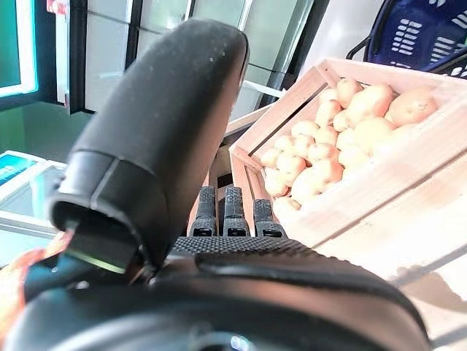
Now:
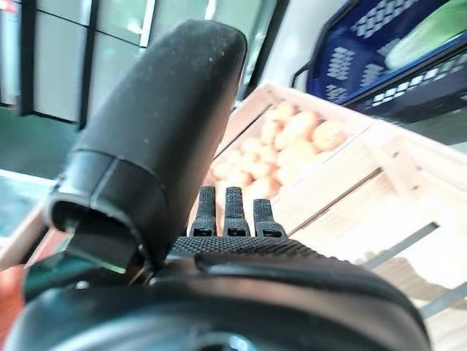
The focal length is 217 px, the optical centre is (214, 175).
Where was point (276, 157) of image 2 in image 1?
[336, 139]
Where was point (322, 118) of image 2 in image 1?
[396, 91]
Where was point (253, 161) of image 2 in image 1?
[307, 145]
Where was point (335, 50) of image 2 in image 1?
[399, 22]
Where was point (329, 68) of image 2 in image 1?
[394, 42]
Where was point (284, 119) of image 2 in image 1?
[344, 98]
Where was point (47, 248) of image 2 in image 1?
hidden
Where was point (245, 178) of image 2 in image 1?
[298, 164]
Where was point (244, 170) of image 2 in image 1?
[297, 155]
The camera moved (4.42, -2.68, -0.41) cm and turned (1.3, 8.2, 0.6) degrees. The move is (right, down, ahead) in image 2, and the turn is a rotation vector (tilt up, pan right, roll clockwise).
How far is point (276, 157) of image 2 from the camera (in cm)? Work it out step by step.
Match in image 1: (336, 139)
Lens distortion: small
Without the rotation = (336, 139) rotated by (-1.3, -8.2, -0.6) degrees = (297, 145)
Parallax in x = 297 - 276 = 21 px
Pixels from centre = 297 - 214 = 83 px
Depth = (focal length * move right - pixels from centre * move ahead) / parallax = (217 * 4.42 - 83 * (-0.41)) / 21 = (959.14 - (-34.03)) / 21 = 993.17 / 21 = 47.3 cm
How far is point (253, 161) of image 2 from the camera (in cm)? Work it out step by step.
Match in image 1: (307, 145)
Lens distortion: small
Without the rotation = (307, 145) rotated by (-1.3, -8.2, -0.6) degrees = (272, 151)
Parallax in x = 272 - 253 = 19 px
Pixels from centre = 272 - 214 = 58 px
Depth = (focal length * move right - pixels from centre * move ahead) / parallax = (217 * 4.42 - 58 * (-0.41)) / 19 = (959.14 - (-23.78)) / 19 = 982.92 / 19 = 51.7 cm
